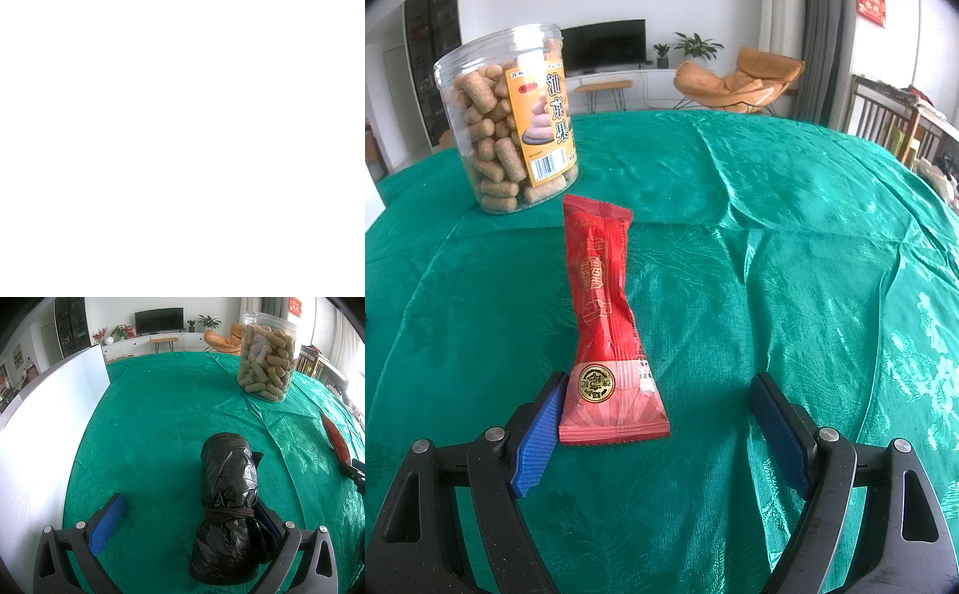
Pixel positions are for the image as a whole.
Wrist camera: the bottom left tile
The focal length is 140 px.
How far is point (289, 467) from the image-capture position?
13.2cm

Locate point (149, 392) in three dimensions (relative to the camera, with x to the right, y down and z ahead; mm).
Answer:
(-60, -103, 221)

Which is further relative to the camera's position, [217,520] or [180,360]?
[180,360]

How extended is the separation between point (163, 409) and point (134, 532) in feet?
0.514

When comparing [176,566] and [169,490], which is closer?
[176,566]

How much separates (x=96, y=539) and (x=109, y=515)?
2.3 centimetres

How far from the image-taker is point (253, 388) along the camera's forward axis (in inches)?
8.02

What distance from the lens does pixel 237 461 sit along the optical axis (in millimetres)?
89

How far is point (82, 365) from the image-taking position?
0.465 ft

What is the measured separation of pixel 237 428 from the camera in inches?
6.59

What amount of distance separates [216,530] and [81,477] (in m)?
0.147

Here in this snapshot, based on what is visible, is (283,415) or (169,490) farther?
(283,415)

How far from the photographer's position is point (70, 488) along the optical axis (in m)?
0.116

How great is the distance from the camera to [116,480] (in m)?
0.126

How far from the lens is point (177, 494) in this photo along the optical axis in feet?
0.391

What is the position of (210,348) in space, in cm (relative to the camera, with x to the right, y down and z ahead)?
(47.1, -193.7, 208.0)

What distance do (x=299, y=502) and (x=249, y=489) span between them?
0.089m
